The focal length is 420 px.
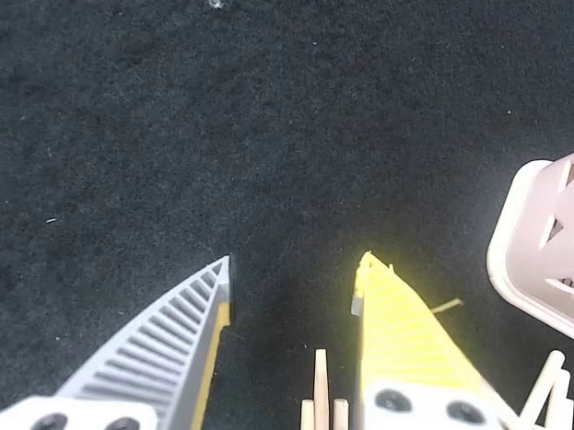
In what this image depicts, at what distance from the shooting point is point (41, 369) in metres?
0.146

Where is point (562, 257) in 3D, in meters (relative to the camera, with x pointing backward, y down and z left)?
(-0.155, 0.015, -0.100)

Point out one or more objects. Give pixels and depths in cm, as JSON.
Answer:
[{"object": "cloth", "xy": [271, 105], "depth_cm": 18.9}]

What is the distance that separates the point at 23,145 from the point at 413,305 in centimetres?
15.5

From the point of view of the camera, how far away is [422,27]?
0.215 m

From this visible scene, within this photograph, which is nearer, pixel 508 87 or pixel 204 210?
pixel 204 210

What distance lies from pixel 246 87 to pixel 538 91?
15.1 centimetres

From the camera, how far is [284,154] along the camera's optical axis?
184 millimetres

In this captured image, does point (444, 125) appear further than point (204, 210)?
Yes

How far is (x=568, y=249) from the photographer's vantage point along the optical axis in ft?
0.503

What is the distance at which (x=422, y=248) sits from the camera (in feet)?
0.609

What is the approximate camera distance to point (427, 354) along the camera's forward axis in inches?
3.68

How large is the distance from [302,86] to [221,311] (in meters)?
0.122

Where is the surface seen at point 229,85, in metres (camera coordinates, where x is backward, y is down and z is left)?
(-0.187, -0.058, 0.026)

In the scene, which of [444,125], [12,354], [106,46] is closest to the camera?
[12,354]

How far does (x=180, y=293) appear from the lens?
0.346 feet

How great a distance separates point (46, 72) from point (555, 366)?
0.817 ft

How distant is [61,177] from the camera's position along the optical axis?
0.534ft
